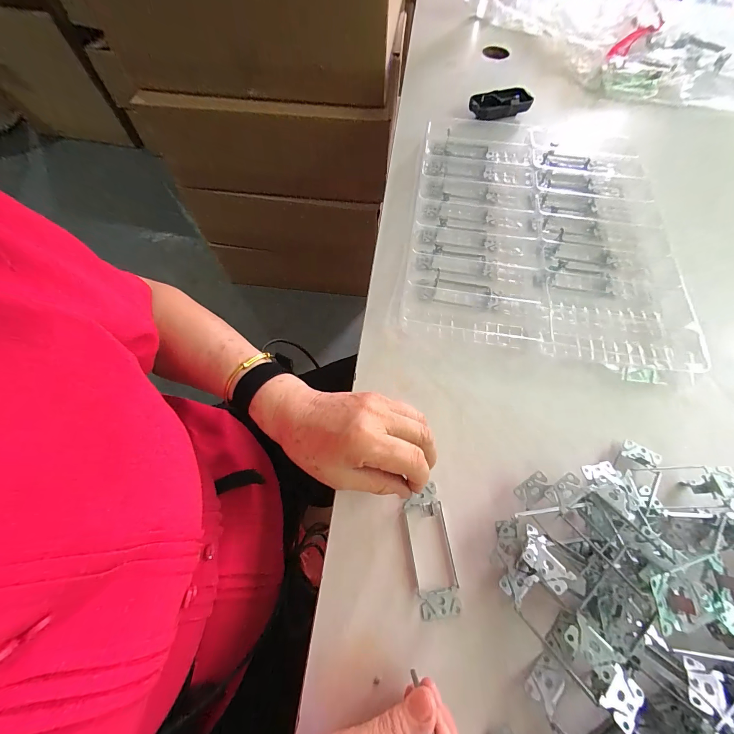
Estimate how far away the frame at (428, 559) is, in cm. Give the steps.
Edges: (428, 482), (454, 616)
True size ~ 12.1 cm
Size in pixels = sqrt((454 - 428)**2 + (616 - 482)**2) = 136 px
Focal length ~ 320 px
Depth = focal length * true size / size in pixels = 320 * 12.1 / 136 = 28.5 cm
